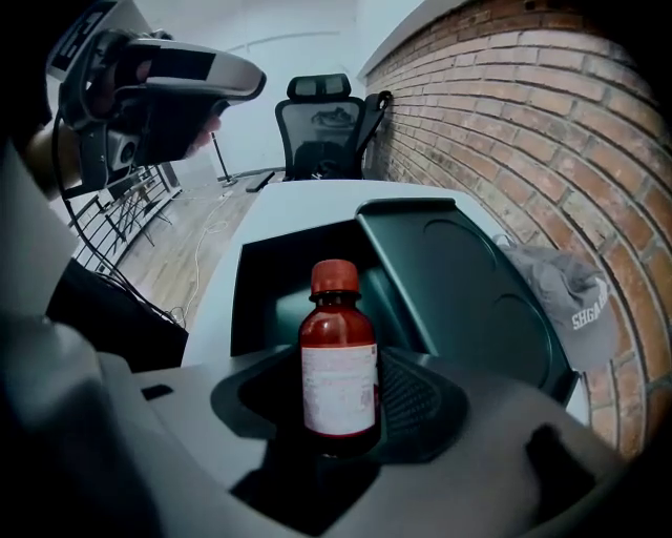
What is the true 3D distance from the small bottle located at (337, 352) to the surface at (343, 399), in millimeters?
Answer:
28 mm
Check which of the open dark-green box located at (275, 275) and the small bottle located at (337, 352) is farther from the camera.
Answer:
the open dark-green box
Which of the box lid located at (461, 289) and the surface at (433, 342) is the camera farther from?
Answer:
the box lid located at (461, 289)
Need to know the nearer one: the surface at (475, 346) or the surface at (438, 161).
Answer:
the surface at (475, 346)
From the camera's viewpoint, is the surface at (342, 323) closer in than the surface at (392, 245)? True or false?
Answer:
true
